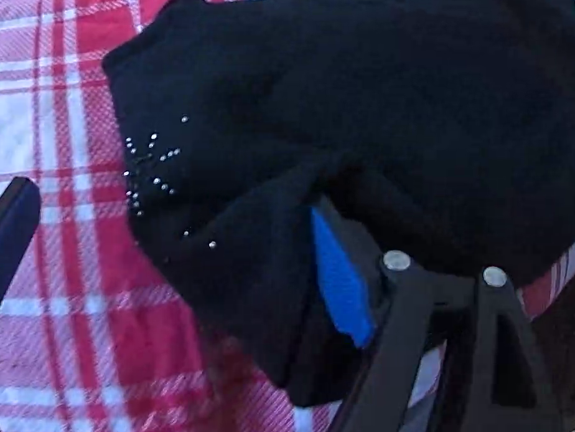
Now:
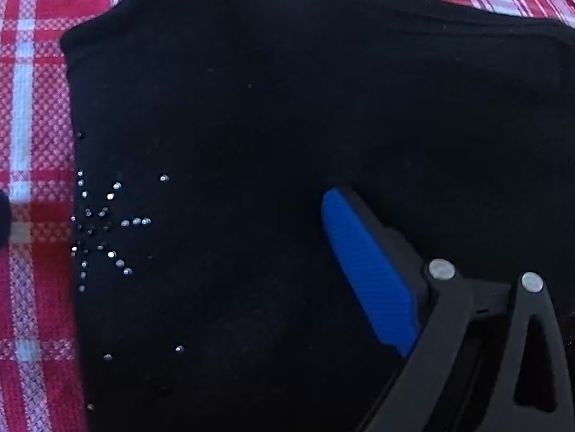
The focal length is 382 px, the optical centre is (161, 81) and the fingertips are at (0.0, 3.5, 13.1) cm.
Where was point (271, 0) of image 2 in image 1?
[261, 8]
